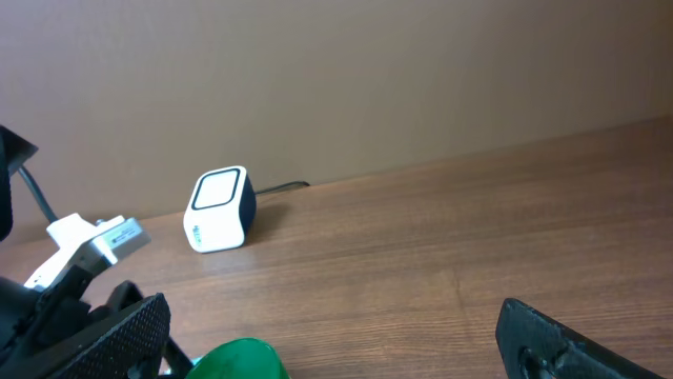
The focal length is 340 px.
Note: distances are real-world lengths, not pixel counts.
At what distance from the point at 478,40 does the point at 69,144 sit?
2.470 feet

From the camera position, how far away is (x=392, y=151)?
0.62 meters

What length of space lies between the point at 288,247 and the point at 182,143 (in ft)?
1.03

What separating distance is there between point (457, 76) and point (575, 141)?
22.3cm

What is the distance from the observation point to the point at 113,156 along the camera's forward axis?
0.65 metres

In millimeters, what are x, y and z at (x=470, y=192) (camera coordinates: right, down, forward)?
(199, 6, 495)

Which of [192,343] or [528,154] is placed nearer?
[192,343]

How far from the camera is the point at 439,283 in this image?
0.35 meters

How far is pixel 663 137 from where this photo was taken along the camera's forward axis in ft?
1.64

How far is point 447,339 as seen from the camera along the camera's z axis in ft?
0.96

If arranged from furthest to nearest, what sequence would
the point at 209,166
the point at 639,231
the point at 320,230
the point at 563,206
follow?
the point at 209,166, the point at 320,230, the point at 563,206, the point at 639,231

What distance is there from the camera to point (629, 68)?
1.740 feet

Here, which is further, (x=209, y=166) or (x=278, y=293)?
(x=209, y=166)

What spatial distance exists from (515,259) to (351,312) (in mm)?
180

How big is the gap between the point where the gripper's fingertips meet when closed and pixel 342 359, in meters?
0.23

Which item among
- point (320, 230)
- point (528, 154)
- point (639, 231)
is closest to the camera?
point (639, 231)

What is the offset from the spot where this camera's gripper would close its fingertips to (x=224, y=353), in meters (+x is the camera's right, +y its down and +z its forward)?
(-0.072, 0.075, 0.131)

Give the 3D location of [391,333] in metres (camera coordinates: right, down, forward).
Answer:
(0.053, 0.132, 0.310)

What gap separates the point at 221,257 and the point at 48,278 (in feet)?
0.91

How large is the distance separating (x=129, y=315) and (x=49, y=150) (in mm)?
769

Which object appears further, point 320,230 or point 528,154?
point 528,154

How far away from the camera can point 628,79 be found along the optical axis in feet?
1.76

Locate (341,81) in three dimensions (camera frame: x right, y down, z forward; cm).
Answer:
(1.3, -17.6, 56.4)

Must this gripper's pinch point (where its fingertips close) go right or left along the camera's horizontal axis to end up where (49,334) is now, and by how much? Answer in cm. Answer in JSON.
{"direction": "left", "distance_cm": 14.6}

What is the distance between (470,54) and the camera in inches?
21.00

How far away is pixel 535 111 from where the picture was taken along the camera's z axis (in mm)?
569

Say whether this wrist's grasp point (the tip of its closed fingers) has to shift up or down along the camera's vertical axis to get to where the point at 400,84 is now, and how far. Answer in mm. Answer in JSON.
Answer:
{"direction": "up", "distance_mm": 205}
